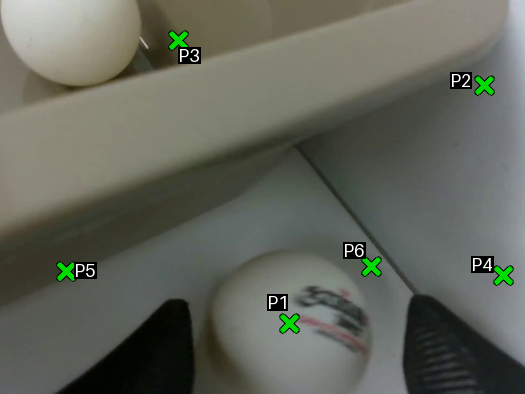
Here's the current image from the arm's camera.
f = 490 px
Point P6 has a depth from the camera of 165 millimeters.
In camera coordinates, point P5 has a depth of 134 millimeters.
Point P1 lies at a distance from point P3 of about 110 millimeters.
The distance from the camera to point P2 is 122 millimeters.
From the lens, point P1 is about 105 millimeters away.
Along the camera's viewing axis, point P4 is 139 millimeters out.
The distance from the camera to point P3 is 172 millimeters.
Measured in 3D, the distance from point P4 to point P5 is 121 millimeters.
